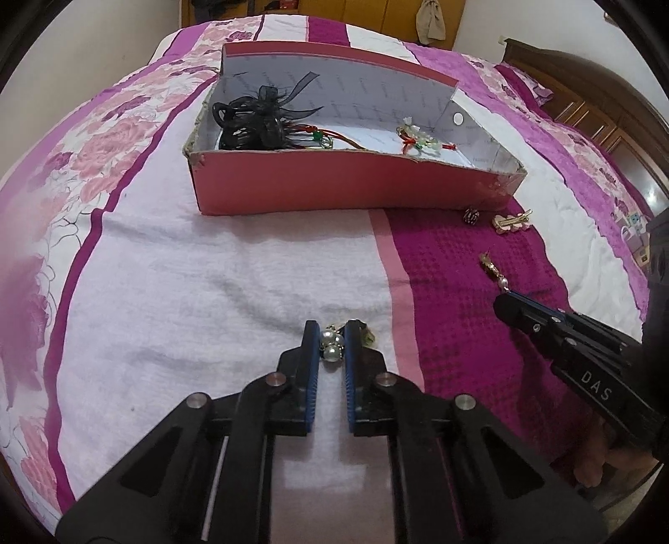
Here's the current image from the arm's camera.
1. Any pearl earring in view? (yes/no)
yes
2. Estimate how far from the lens point [334, 356] is. [centimetres]
10.9 centimetres
3. What's the camera depth reading for point [408, 391], in centimetres?
7.1 centimetres
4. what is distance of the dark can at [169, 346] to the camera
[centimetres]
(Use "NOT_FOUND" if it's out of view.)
NOT_FOUND
